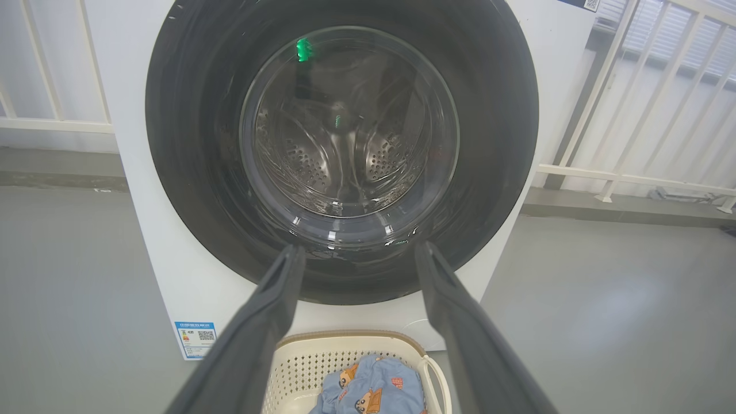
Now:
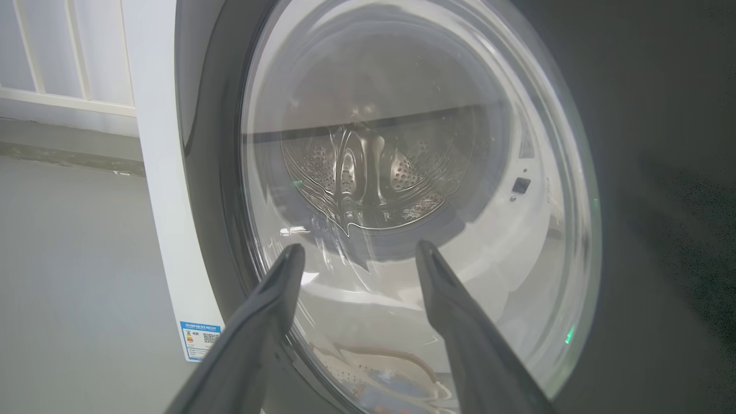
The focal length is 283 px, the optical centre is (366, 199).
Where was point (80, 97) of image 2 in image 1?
[52, 118]
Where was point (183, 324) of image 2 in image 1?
[177, 324]
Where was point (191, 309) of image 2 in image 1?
[186, 309]
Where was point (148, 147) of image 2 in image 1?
[128, 159]
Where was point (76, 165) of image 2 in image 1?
[55, 187]
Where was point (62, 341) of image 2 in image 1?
[62, 356]
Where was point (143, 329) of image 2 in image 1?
[140, 336]
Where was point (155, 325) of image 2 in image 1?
[152, 332]
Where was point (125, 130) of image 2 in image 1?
[102, 148]
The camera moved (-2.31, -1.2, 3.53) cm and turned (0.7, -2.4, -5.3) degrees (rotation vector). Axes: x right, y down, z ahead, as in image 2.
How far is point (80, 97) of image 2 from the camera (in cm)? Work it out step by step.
Same point in image 1: (52, 118)
Lens distortion: too large to triangulate
Estimated depth ≈ 100.3 cm
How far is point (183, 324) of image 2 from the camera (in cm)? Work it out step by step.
Same point in image 1: (177, 324)
Lens distortion: small
With the camera's turn undone = (177, 324) rotated by (-0.7, 2.4, 5.3) degrees = (182, 308)
Disparity in y = 308 - 324 = -16 px
Pixels from centre = 308 - 199 = 109 px
Depth = (focal length · move down - pixels from centre · move ahead) / disparity = (283 · (-1.2) - 109 · 3.53) / (-16) = (-339.6 - 384.77) / (-16) = -724.37 / (-16) = 45.3 cm
